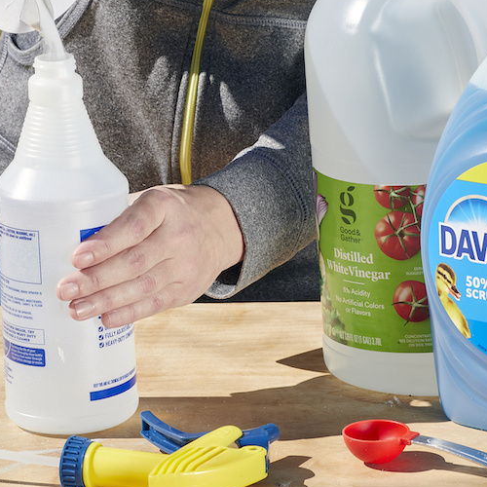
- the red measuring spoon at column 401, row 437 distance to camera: 101 cm
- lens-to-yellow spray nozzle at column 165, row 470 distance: 96 cm
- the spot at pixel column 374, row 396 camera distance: 109 cm
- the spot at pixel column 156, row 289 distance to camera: 105 cm
